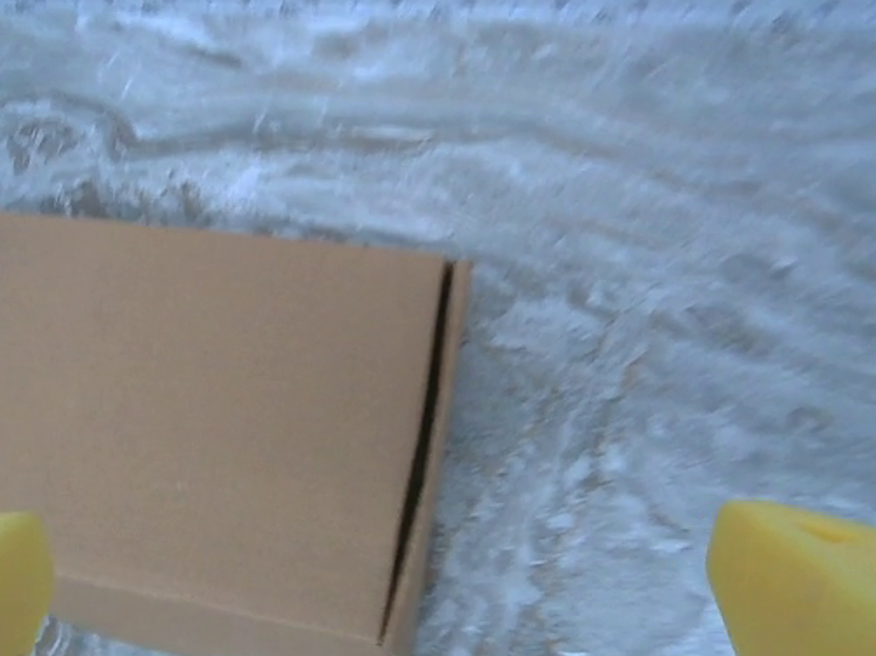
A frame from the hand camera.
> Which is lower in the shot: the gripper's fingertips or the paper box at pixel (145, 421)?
The gripper's fingertips.
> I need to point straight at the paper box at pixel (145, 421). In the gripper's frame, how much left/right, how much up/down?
8.9 centimetres to the left and 9.1 centimetres down.
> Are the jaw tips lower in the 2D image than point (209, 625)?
No.
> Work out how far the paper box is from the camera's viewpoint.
26.6 centimetres.
